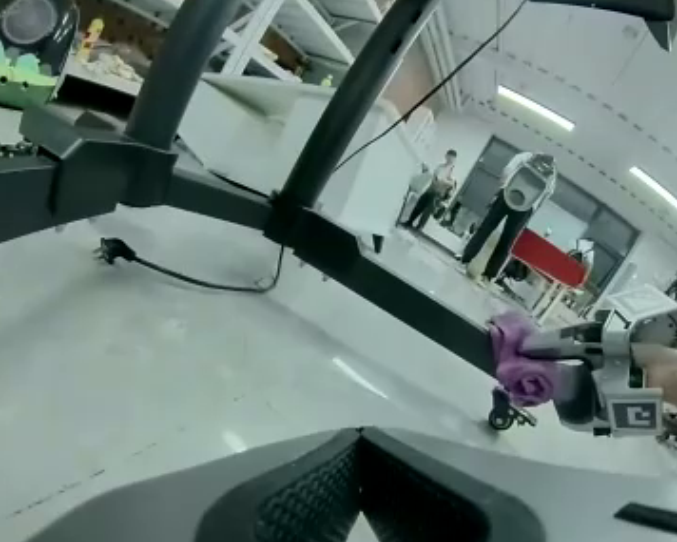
From the camera, how far is the spot at pixel 499,415?
(A) 37.0 cm (B) 18.6 cm (C) 73.6 cm
(A)
Of the spot at pixel 375,229 and the spot at pixel 611,255, which has the smaller depth?
(A) the spot at pixel 611,255 (B) the spot at pixel 375,229
(B)
Of the spot at pixel 373,271 and the spot at pixel 609,381, which has the smaller depth?
(A) the spot at pixel 373,271 (B) the spot at pixel 609,381
(B)
How far away does the spot at pixel 404,400 sit from the point where this was shot?
(A) 34.0 cm (B) 69.0 cm (C) 16.7 cm (D) 140.2 cm
(A)
